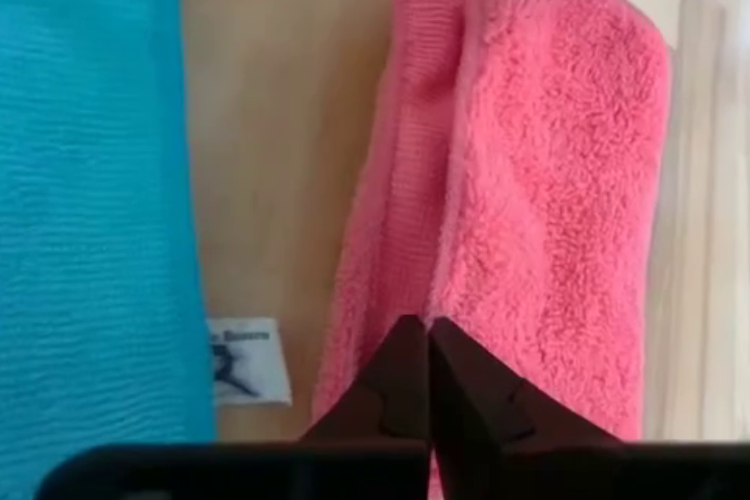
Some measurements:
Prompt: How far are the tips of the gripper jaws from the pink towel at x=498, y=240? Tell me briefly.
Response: About 3.3cm from the pink towel at x=498, y=240.

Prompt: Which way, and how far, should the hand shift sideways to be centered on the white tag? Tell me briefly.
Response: It's 4.3cm left.

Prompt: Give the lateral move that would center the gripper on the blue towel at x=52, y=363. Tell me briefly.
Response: That's 7.4cm left.

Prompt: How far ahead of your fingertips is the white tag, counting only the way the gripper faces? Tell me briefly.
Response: 0.7cm more.

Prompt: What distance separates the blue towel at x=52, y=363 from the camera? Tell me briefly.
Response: Around 9.5cm.

